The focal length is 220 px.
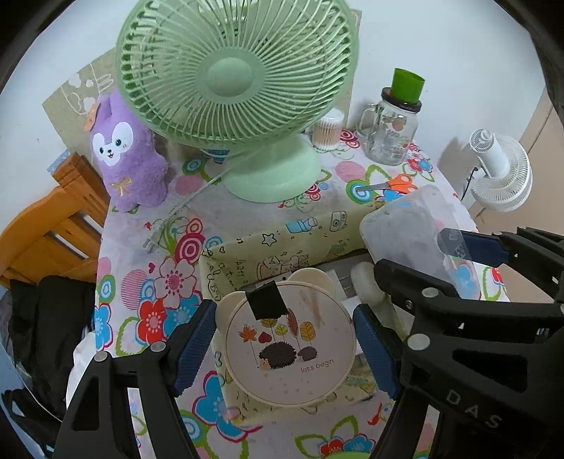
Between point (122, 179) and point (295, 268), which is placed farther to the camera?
point (122, 179)

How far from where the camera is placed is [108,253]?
0.964 feet

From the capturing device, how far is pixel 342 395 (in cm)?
12.8

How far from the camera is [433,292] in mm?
69

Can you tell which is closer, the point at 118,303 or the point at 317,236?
the point at 317,236

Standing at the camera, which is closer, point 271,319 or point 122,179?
point 271,319

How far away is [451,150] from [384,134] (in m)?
0.54

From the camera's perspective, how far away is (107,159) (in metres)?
0.23

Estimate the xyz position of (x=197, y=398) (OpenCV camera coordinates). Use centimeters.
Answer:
(-10.5, 18.3, 19.8)

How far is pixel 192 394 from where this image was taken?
0.20 meters

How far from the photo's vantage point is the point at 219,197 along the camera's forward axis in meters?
0.33

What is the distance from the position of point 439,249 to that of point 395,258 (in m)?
0.03

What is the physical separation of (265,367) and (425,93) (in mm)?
632

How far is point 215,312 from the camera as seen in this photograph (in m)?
0.11

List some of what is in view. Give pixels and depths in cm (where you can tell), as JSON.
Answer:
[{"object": "smooth green plastic fan", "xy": [236, 78], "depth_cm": 12.0}, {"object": "fuzzy purple plush", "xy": [129, 155], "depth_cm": 24.7}, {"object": "varnished wooden chair", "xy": [49, 230]}, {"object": "round case", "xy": [289, 348], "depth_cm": 10.5}, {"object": "storage bin", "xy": [282, 244], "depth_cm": 19.6}]

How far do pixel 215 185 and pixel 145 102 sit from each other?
215mm

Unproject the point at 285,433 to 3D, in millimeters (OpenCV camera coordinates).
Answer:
(1, 213, 180)

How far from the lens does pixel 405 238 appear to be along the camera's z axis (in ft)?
0.35
